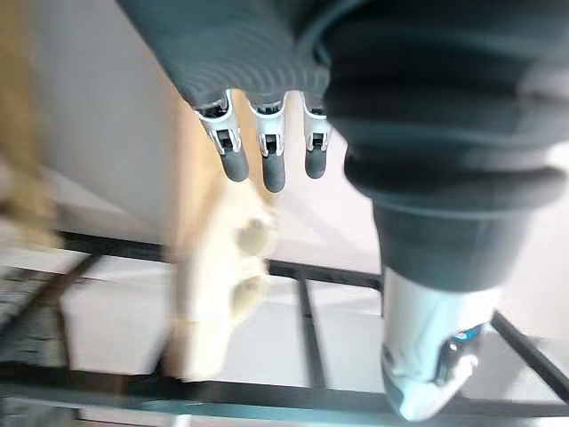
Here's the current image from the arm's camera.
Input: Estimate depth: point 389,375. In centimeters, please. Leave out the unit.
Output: 8.2
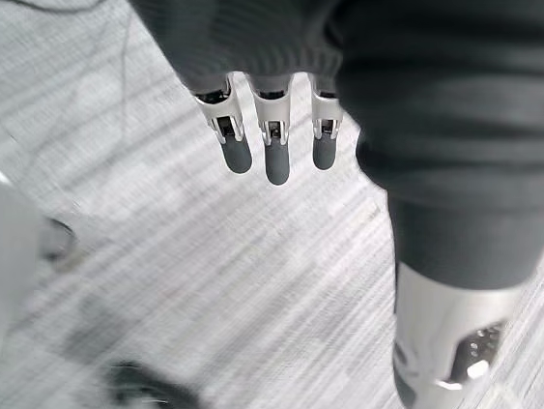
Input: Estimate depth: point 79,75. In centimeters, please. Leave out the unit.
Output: 51.1
